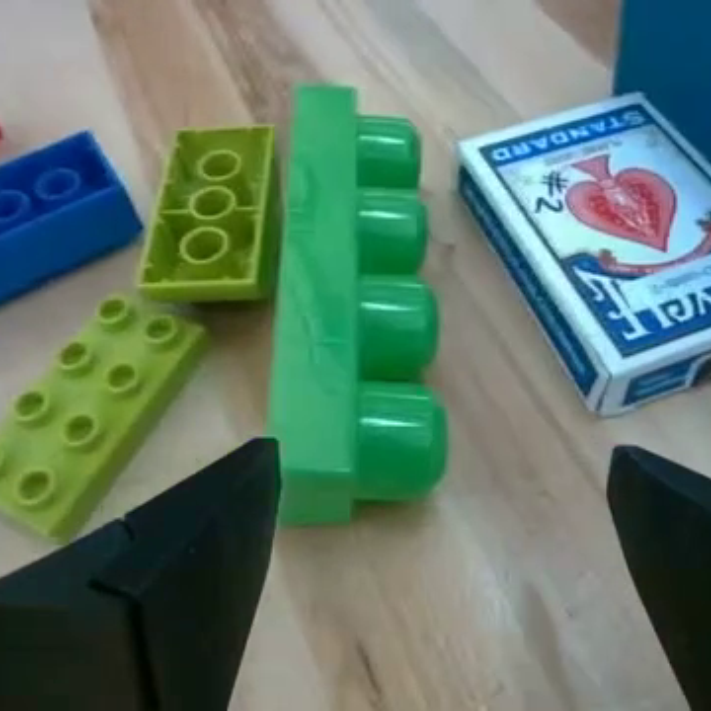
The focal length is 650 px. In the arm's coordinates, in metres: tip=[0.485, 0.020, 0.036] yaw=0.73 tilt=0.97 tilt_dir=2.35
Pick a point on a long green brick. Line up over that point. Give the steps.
Long green brick: pixel (356, 417)
Where the gripper would land: (445, 555)
Offset right in the image ≈ -0.018 m
Offset up in the image ≈ 0.020 m
Image right, in the arm's axes = (cos(yaw), sin(yaw)) = (cos(0.73), sin(0.73)) = (0.745, 0.667)
Image up, in the arm's axes = (-sin(yaw), cos(yaw)) = (-0.667, 0.745)
Move = offset right · image right + offset up · image up = -0.018 · (0.745, 0.667) + 0.020 · (-0.667, 0.745) = (-0.027, 0.003) m
New position = tip + move = (0.485, 0.020) + (-0.027, 0.003) = (0.458, 0.023) m
Distance to move = √((-0.027)² + 0.003²) = 0.027 m
Lined up before the move (within 0.02 m)? 0.027 ≥ 0.02, so no
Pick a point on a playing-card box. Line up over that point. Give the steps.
Playing-card box: pixel (676, 297)
Where the gripper would land: (445, 555)
Offset right in the image ≈ 0.061 m
Offset up in the image ≈ 0.058 m
Image right, in the arm's axes = (cos(yaw), sin(yaw)) = (cos(0.73), sin(0.73)) = (0.745, 0.667)
Image up, in the arm's axes = (-sin(yaw), cos(yaw)) = (-0.667, 0.745)
Move = offset right · image right + offset up · image up = 0.061 · (0.745, 0.667) + 0.058 · (-0.667, 0.745) = (0.007, 0.084) m
New position = tip + move = (0.485, 0.020) + (0.007, 0.084) = (0.492, 0.104) m
Distance to move = √(0.007² + 0.084²) = 0.084 m
Lined up before the move (within 0.02 m)? 0.084 ≥ 0.02, so no
